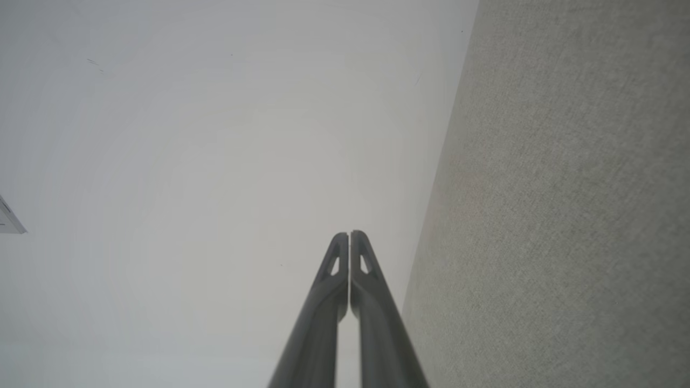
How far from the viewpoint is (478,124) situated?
278mm

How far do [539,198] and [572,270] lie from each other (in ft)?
0.164

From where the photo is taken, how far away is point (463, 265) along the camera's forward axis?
0.285 m

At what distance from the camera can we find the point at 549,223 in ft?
0.558

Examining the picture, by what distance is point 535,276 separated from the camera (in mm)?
180

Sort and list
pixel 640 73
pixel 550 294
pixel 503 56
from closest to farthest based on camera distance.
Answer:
pixel 640 73 < pixel 550 294 < pixel 503 56

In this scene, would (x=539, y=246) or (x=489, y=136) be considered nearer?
(x=539, y=246)

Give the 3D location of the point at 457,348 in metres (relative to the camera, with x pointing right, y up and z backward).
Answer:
(0.124, -0.171, -0.290)

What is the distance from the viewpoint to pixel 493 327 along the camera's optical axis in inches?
8.81

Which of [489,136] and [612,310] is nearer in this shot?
[612,310]

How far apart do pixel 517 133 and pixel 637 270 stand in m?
0.123

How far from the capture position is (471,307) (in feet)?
0.857

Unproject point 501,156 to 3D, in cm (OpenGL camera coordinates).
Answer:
(13.5, 3.3, -22.8)

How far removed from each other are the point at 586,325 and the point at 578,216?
0.060 metres

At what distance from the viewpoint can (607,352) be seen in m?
0.129

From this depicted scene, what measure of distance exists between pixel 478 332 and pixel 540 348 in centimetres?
7.8

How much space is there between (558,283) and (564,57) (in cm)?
14.2

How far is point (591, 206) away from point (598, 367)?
0.280ft

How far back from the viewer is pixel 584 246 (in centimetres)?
14.4

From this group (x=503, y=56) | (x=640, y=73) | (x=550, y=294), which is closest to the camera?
(x=640, y=73)

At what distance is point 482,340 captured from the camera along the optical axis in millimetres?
240

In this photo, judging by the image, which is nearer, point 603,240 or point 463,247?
point 603,240

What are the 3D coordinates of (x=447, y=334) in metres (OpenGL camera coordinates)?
(0.124, -0.170, -0.319)
